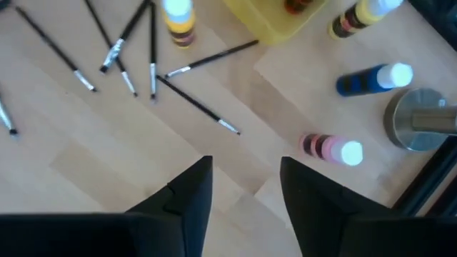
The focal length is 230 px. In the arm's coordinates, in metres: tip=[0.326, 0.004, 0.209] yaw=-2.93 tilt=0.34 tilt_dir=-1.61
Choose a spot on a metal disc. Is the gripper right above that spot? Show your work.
Metal disc: at (415, 98)
Where the gripper would land: (221, 135)
Offset right in the picture ~ 0.289 m
Offset up in the picture ~ 0.056 m
Picture right, in the arm's axes = (cos(yaw), sin(yaw)) = (cos(-2.93), sin(-2.93)) = (-0.978, -0.210)
Picture up, in the arm's axes = (-sin(yaw), cos(yaw)) = (0.210, -0.978)
Move = offset right * picture right + offset up * picture up = 0.289 * (-0.978, -0.210) + 0.056 * (0.210, -0.978) = (-0.271, -0.115) m
New position = tip + move = (0.326, 0.004) + (-0.271, -0.115) = (0.055, -0.111) m
Length of the move = sqrt((-0.271)**2 + (-0.115)**2) = 0.294 m
Lined up (within 0.02 m)? 0.294 >= 0.02, so no
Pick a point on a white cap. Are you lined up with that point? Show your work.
White cap: at (395, 74)
Where the gripper would land: (221, 135)
Offset right in the picture ~ 0.184 m
Offset up in the picture ~ 0.073 m
Picture right, in the arm's axes = (cos(yaw), sin(yaw)) = (cos(-2.93), sin(-2.93)) = (-0.978, -0.210)
Picture up, in the arm's axes = (-sin(yaw), cos(yaw)) = (0.210, -0.978)
Move = offset right * picture right + offset up * picture up = 0.184 * (-0.978, -0.210) + 0.073 * (0.210, -0.978) = (-0.165, -0.110) m
New position = tip + move = (0.326, 0.004) + (-0.165, -0.110) = (0.161, -0.106) m
Length of the move = sqrt((-0.165)**2 + (-0.110)**2) = 0.198 m
Lined up (within 0.02 m)? 0.198 >= 0.02, so no
